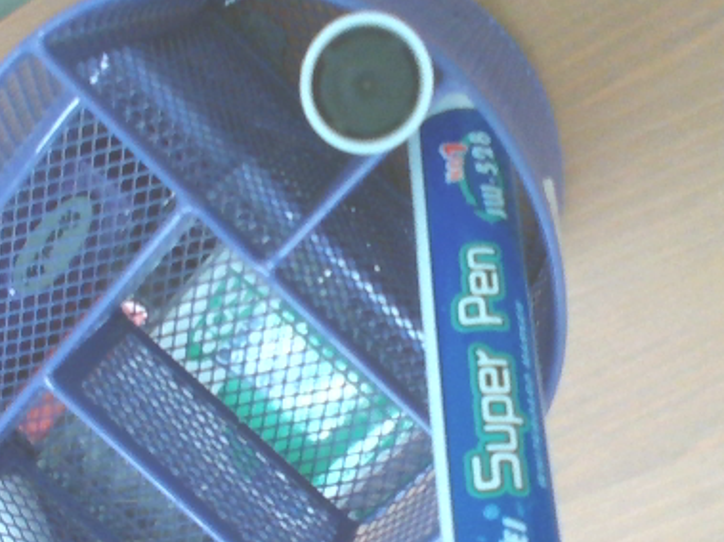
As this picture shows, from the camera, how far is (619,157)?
0.285 meters

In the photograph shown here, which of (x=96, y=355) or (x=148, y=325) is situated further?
(x=148, y=325)

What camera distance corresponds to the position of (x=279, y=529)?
227 mm

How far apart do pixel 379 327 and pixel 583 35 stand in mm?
96

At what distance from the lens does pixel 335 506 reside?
0.252 meters

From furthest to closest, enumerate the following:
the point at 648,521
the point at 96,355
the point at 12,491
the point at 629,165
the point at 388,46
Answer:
the point at 648,521 > the point at 629,165 > the point at 12,491 > the point at 96,355 > the point at 388,46

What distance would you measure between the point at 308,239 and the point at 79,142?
58mm

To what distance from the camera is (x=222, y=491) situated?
222 millimetres

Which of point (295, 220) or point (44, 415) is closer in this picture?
point (295, 220)

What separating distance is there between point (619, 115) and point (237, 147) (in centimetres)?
10.6

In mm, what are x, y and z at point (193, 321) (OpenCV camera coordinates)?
(-38, 11, 259)

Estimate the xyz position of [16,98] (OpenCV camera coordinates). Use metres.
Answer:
(-0.064, -0.032, 0.213)

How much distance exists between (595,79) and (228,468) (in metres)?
0.127

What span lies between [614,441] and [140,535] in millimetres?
125

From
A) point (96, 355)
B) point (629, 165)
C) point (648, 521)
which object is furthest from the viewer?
point (648, 521)

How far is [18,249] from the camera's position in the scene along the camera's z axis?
250 mm

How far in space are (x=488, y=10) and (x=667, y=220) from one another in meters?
0.066

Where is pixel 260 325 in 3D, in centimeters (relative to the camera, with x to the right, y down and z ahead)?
(-2.3, 1.2, 26.2)

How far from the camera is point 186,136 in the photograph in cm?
20.5

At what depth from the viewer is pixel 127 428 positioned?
0.699 ft

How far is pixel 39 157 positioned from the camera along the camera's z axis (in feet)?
0.785

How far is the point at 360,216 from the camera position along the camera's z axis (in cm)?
25.0
